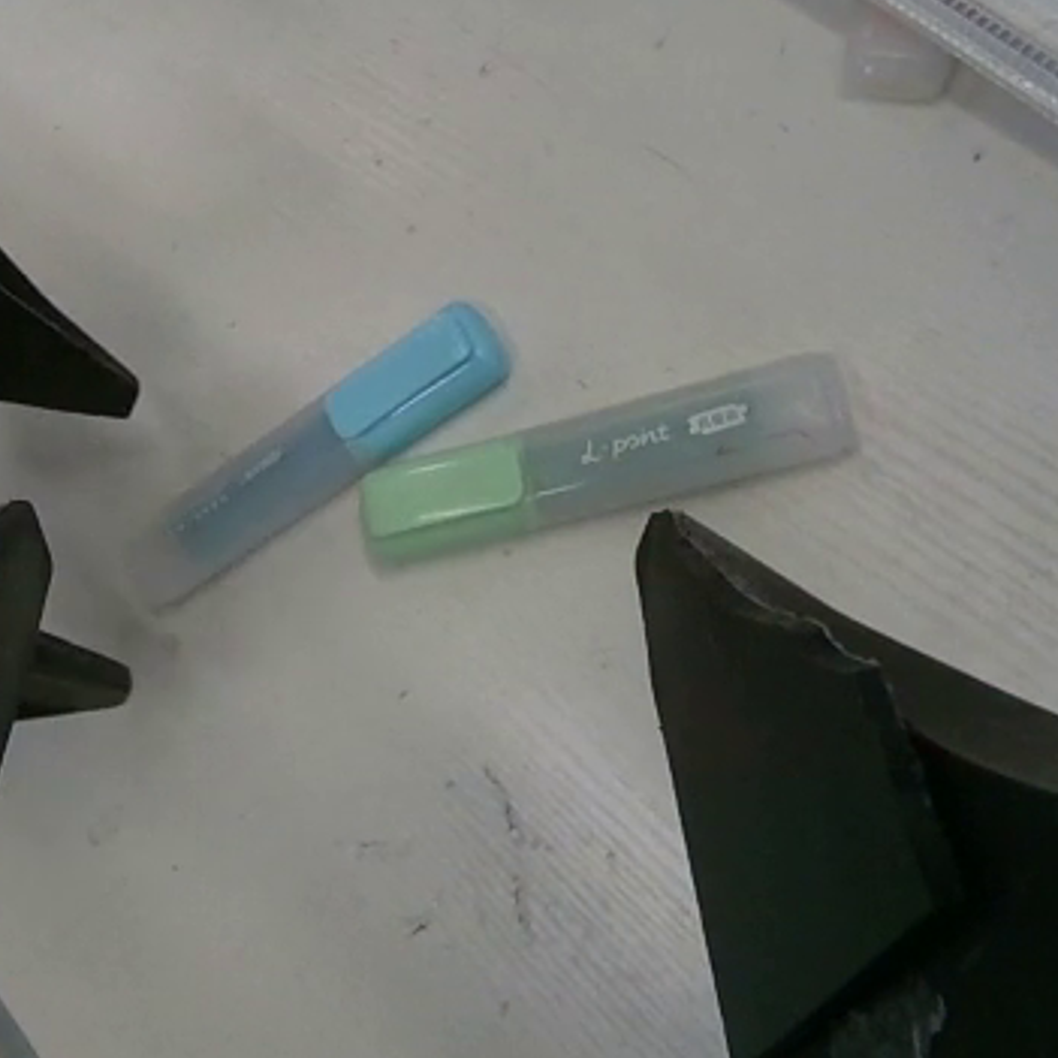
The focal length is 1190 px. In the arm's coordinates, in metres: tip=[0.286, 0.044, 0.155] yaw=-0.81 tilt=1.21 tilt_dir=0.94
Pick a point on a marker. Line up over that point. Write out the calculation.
Marker: at (773, 420)
Spot straight below the gripper: (615, 637)
Error right in the picture: about 0.040 m
Error up in the picture: about 0.045 m
Picture right, in the arm's axes = (cos(yaw), sin(yaw)) = (cos(-0.81), sin(-0.81)) = (0.689, -0.724)
Picture up, in the arm's axes = (-sin(yaw), cos(yaw)) = (0.724, 0.689)
Move = error right * picture right + error up * picture up = 0.040 * (0.689, -0.724) + 0.045 * (0.724, 0.689) = (0.060, 0.002) m
Goal = tip + move = (0.286, 0.044) + (0.060, 0.002) = (0.346, 0.046) m
Length of the move = sqrt(0.060^2 + 0.002^2) = 0.060 m
Lined up to begin with (within 0.02 m)? 0.060 >= 0.02, so no
